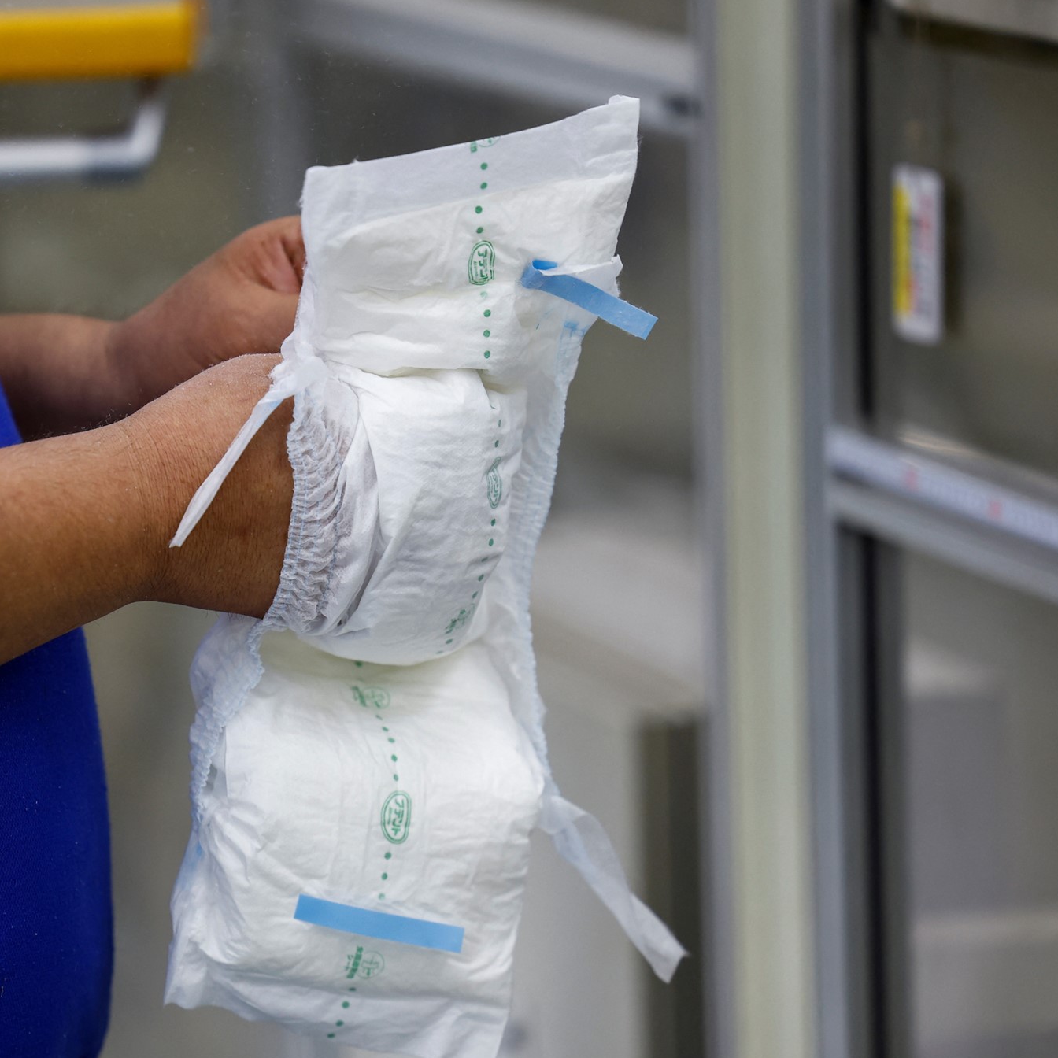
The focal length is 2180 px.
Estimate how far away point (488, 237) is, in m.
0.82
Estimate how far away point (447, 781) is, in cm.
89.4
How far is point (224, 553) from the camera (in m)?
0.81
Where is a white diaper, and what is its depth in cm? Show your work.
Pixel: (405, 604)
Edge pixels: (336, 1034), (482, 144)
Span in pixels = √((482 - 336)² + (1034 - 144)²) = 902 px
True span ≈ 36.0 cm
Depth = focal length · true span / span in pixels = 2180 · 36.0 / 902 = 87.0 cm
